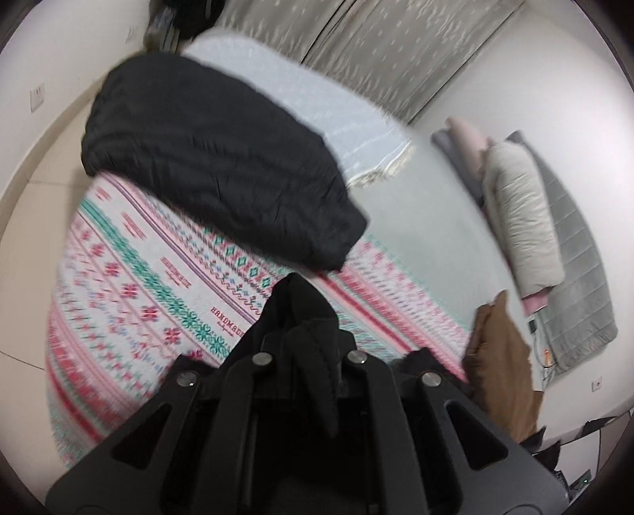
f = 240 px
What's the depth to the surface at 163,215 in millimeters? Measured from the camera, the surface at 163,215 is 225 millimetres away.
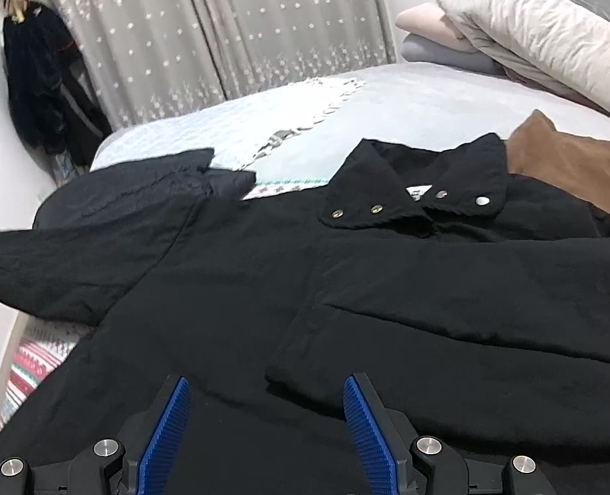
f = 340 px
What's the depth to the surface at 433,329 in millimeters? Measured from the camera, the surface at 433,329 is 224 millimetres away.
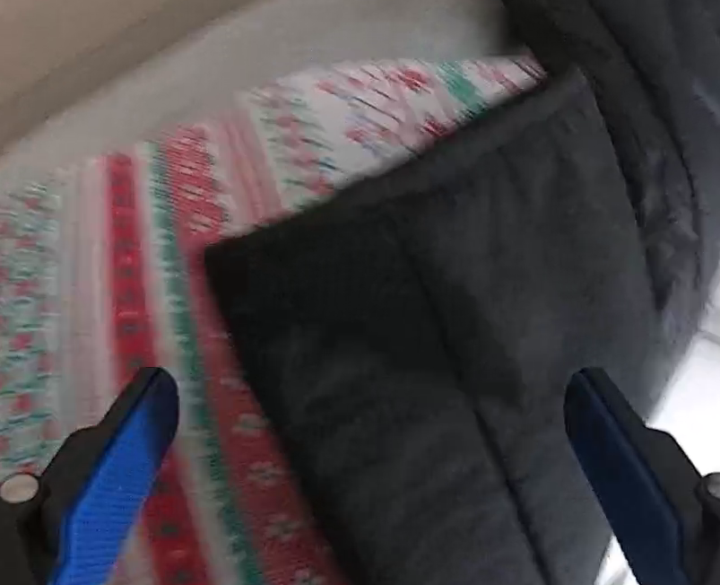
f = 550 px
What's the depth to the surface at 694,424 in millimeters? Measured from the camera, the surface at 694,424 is 2193 millimetres away.
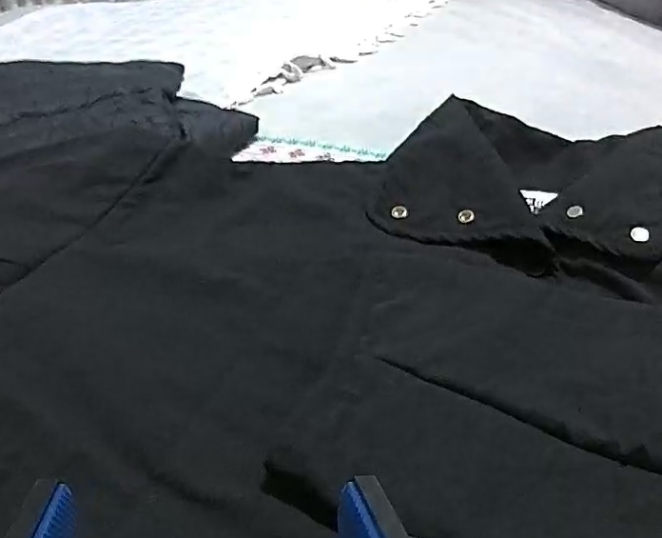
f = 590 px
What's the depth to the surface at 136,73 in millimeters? Measured from the camera, the surface at 136,73 is 610 millimetres away.
